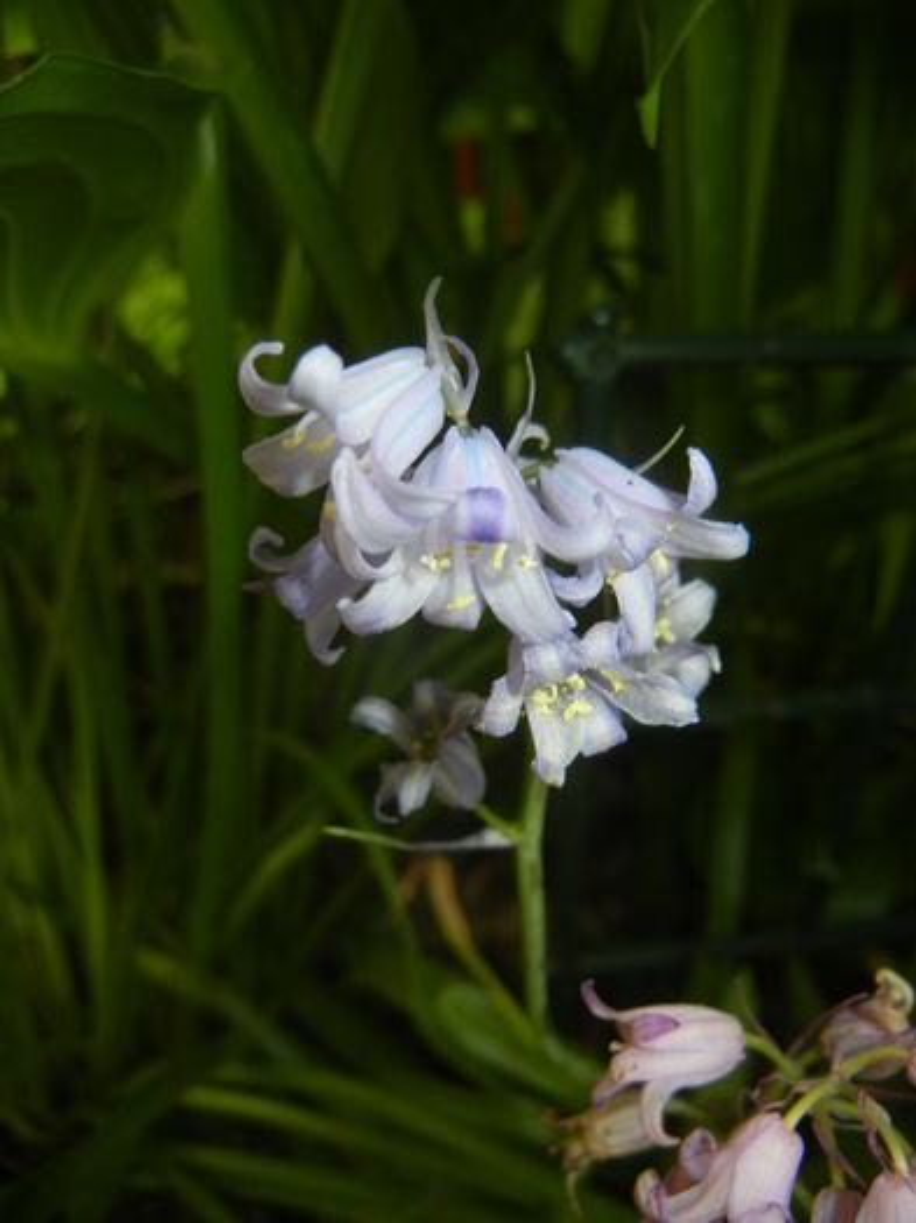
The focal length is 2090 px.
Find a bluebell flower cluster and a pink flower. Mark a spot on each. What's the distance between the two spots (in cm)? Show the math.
Bluebell flower cluster: pixel (488, 543), depth ≈ 25.0 cm
Pink flower: pixel (733, 1179), depth ≈ 27.5 cm
Offset across the image ≈ 8.9 cm
Depth offset = 27.5 - 25.0 = 2.5 cm
Straight-line distance = sqrt(offset across the image^2 + depth offset^2) = sqrt(8.9^2 + 2.5^2) = 9.2 cm
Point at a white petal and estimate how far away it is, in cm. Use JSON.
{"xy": [409, 427], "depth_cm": 25.1}
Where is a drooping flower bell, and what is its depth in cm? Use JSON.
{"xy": [593, 693], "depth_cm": 28.1}
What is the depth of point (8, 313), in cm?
35.5
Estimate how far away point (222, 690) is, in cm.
38.0
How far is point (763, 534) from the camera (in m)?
0.414
